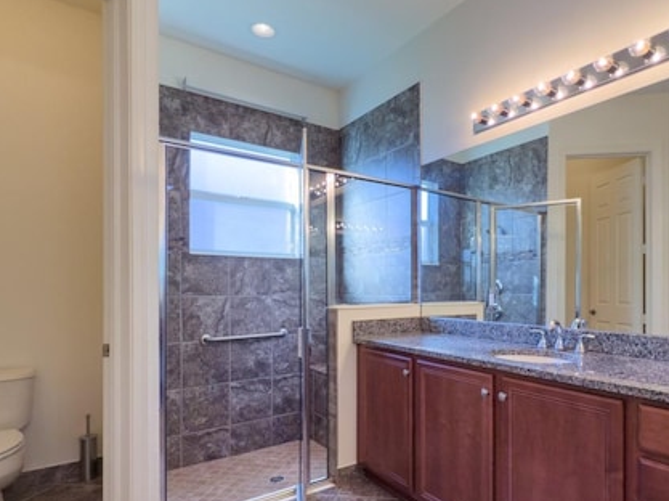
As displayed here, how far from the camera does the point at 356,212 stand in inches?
120

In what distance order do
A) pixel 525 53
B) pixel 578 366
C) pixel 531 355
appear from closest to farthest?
pixel 578 366
pixel 531 355
pixel 525 53

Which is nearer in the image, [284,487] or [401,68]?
[284,487]

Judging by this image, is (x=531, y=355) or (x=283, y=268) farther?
(x=283, y=268)

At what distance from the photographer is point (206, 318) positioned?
10.2 feet

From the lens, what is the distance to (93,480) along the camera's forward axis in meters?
2.66

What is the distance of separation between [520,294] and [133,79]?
2.08 meters

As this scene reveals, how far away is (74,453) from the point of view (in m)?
2.73

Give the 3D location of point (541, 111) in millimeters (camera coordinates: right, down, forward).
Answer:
(1146, -755, 2246)

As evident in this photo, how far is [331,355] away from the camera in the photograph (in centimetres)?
253

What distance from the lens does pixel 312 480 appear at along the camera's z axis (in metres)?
2.43

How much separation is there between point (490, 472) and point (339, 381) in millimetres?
1101

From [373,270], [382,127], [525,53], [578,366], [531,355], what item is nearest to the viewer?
[578,366]

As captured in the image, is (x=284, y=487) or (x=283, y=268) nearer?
(x=284, y=487)

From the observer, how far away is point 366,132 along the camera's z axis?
12.2 feet

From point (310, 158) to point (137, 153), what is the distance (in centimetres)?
206

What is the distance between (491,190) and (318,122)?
1.98m

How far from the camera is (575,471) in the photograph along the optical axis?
1.25 meters

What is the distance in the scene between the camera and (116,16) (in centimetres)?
198

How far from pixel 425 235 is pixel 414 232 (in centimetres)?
9

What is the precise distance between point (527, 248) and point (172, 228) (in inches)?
90.0

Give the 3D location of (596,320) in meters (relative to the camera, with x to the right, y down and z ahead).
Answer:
(1.23, 0.33, 1.78)

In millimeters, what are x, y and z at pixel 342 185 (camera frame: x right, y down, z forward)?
(85, -424, 2955)
